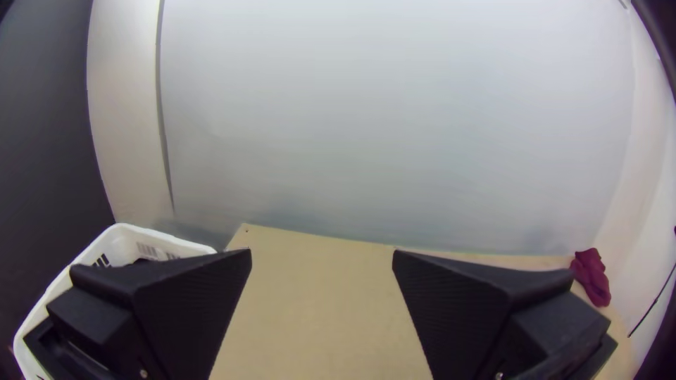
Query: how far away is the spot at (133,299) from the camera in this shot
Result: Relative to the camera, the spot at (133,299) sits at a depth of 3.8 cm.
Query: depth of the spot at (372,11)
Result: The distance from the camera to the spot at (372,11) is 44.1 cm.
Query: what depth is the spot at (353,17) at
Result: From the lens, the spot at (353,17) is about 45.6 cm away.
Query: I'd like the distance from the camera to the spot at (294,259).
Result: The depth at the spot at (294,259) is 49.9 cm.
Query: How far is the spot at (478,200) from where the picture was taken?
Result: In camera coordinates, the spot at (478,200) has a depth of 60.2 cm.
Query: Could you work out the distance between the spot at (353,17) and the spot at (348,50)?
Result: As the crow flies, the spot at (353,17) to the spot at (348,50) is 8.8 cm.
Query: Is the spot at (348,50) at less than 100 cm from the camera? True or false?
Result: true
Query: From where this photo was taken, how far away is the spot at (246,197)?
Result: The camera is separated from the spot at (246,197) by 71.6 cm.
